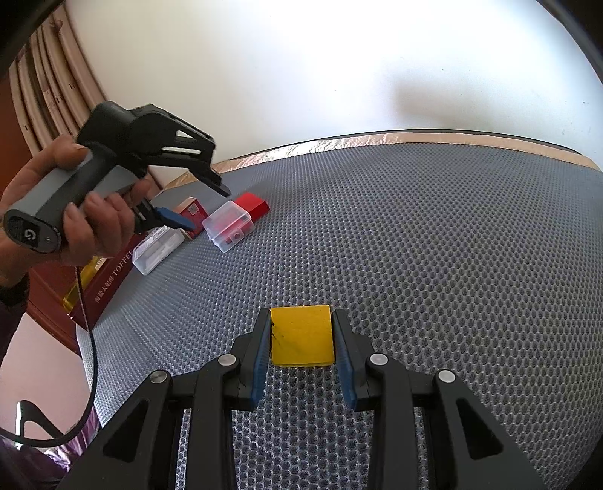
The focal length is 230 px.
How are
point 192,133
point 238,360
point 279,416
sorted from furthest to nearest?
point 192,133, point 279,416, point 238,360

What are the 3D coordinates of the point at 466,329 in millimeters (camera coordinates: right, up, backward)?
(103, -43, -112)

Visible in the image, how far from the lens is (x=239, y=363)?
0.245 ft

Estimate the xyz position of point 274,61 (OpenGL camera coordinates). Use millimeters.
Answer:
(-53, 420, -359)

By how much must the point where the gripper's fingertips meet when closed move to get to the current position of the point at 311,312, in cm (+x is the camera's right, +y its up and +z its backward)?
(0.4, 1.1, 2.1)

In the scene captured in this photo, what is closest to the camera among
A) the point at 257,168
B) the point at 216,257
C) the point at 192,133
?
the point at 192,133

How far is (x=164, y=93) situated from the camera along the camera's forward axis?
0.51 meters

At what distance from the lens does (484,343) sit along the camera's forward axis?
100 millimetres

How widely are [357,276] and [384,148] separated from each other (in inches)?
10.27

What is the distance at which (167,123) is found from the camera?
0.16 metres

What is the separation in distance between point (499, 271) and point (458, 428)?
0.13 metres

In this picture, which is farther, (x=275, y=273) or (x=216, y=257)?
(x=216, y=257)

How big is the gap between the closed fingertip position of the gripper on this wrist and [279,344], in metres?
0.03

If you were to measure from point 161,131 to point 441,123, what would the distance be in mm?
458

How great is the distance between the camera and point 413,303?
142mm

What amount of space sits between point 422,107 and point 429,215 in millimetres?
305

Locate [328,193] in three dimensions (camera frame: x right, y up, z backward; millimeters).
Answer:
(35, 83, -283)

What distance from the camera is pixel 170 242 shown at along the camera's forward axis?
13.31 inches

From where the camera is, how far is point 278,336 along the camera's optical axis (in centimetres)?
10.4

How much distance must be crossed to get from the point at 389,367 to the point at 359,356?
0.042 ft

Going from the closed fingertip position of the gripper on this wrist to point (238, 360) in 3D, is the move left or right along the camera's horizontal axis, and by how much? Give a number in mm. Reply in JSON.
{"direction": "left", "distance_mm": 23}

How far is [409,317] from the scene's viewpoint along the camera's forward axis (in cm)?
13.6

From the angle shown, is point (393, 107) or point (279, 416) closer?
point (279, 416)

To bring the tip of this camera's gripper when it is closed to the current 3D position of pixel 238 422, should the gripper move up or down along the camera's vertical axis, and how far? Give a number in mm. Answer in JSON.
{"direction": "down", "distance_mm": 74}

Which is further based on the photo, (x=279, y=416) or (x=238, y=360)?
(x=279, y=416)

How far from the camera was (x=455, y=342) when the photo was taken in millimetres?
111

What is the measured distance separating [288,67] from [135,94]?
0.66 m
